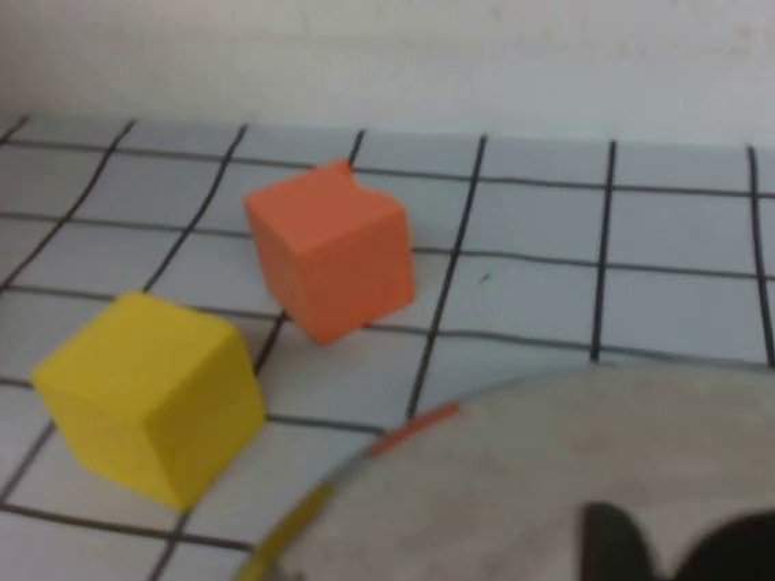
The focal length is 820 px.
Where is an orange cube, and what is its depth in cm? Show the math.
Location: (332, 239)
Endpoints: (306, 173), (364, 323)
Span in pixels = √((364 - 306)² + (323 - 173)²) = 161 px
Real span ≈ 4.9 cm
Depth = focal length · real span / span in pixels = 820 · 4.9 / 161 = 25.0 cm
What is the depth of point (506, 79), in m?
0.313
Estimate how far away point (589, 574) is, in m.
0.096
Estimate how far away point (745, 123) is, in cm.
30.9
